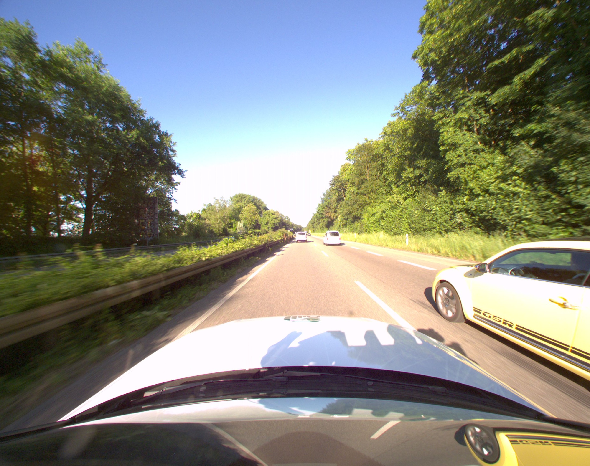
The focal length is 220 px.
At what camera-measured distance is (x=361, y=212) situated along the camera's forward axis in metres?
43.6

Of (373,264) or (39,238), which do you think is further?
(39,238)

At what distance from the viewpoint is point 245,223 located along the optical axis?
78323 mm

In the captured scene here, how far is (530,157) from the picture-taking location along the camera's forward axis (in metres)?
11.1

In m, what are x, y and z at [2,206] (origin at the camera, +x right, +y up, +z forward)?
(-21.09, 1.78, 15.71)

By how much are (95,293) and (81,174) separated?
21522mm

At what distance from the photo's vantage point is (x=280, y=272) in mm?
8494

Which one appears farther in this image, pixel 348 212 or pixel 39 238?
pixel 348 212

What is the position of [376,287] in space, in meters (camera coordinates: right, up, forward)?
(2.16, -1.53, 6.12)

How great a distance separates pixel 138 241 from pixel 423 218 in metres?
33.0

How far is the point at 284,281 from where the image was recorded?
275 inches

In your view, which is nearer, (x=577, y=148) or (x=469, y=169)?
(x=577, y=148)

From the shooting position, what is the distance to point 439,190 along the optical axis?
68.5ft

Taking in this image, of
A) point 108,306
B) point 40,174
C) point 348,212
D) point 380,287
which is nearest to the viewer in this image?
point 108,306

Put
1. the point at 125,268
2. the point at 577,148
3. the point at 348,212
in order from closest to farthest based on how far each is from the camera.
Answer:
the point at 125,268, the point at 577,148, the point at 348,212

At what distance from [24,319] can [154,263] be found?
236cm

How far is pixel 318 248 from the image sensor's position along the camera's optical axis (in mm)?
20633

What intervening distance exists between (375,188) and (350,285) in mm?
38517

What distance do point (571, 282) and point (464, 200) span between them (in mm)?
15957

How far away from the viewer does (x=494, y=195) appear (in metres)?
12.5

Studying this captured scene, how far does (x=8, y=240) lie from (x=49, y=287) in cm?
2104

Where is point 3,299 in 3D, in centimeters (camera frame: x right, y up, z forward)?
(-311, -71, 233)

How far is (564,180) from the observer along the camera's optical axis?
29.8ft
